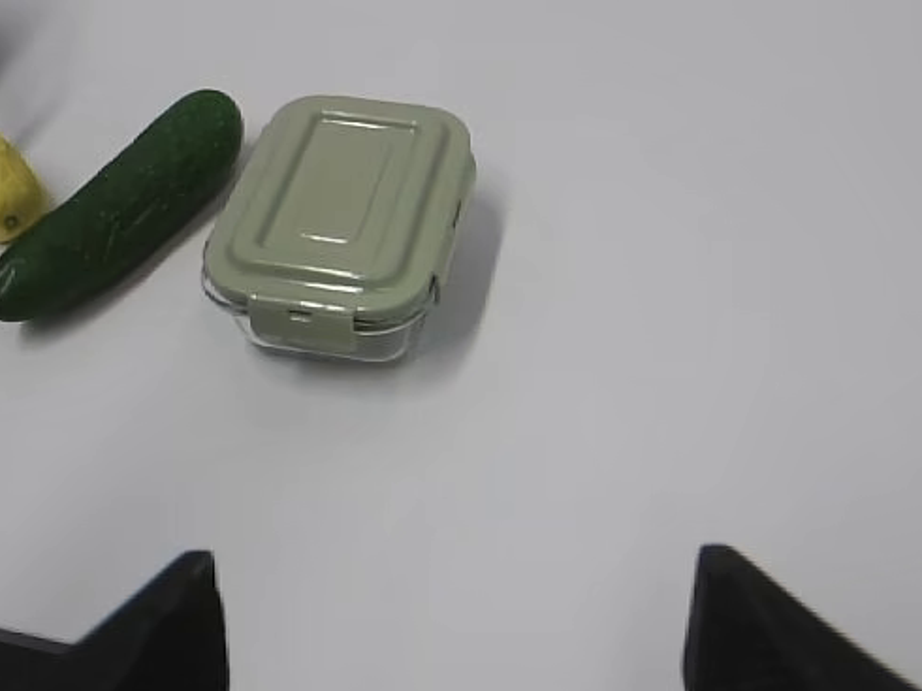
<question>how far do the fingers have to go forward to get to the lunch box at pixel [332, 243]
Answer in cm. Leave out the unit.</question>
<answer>29.7</answer>
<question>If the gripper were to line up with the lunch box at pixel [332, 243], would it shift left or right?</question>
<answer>left</answer>
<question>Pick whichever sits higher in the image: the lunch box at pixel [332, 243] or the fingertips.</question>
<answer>the lunch box at pixel [332, 243]</answer>
